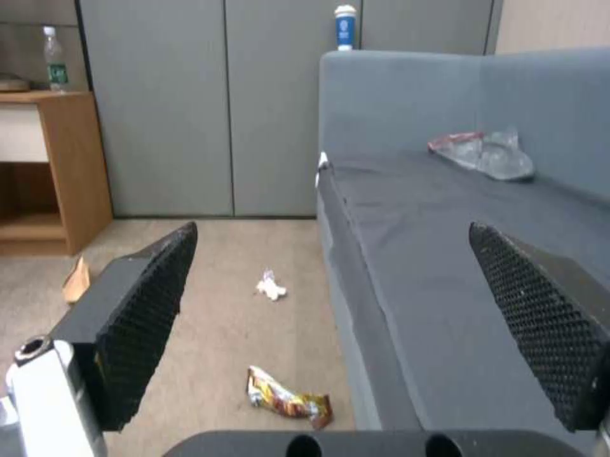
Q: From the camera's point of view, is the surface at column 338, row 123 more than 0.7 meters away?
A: Yes.
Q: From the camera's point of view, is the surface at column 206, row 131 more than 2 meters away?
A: No.
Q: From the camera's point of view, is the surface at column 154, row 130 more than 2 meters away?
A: No.
